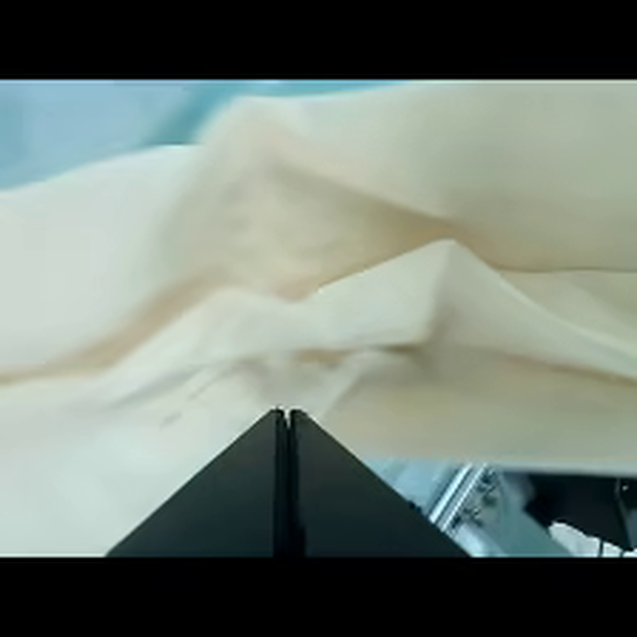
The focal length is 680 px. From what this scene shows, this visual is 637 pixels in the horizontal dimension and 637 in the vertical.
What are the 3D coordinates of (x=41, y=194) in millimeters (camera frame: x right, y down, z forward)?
(-93, -49, 247)

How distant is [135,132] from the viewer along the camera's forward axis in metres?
0.27

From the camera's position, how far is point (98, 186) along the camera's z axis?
0.26 m

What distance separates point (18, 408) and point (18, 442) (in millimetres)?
14

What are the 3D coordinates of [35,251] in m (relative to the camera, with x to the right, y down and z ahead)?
(-0.096, -0.029, 0.252)

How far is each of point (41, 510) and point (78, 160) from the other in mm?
143

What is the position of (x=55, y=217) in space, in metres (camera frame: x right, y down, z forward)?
(-0.089, -0.041, 0.252)

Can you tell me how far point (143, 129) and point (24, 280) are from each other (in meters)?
0.08

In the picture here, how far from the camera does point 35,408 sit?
0.884 feet

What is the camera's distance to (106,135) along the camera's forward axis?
26.2cm

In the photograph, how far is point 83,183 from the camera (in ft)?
0.83

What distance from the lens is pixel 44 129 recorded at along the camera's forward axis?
24.7 cm

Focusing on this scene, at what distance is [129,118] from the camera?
0.27m

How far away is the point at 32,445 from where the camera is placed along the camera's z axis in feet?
0.89

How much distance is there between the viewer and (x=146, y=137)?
0.27 metres
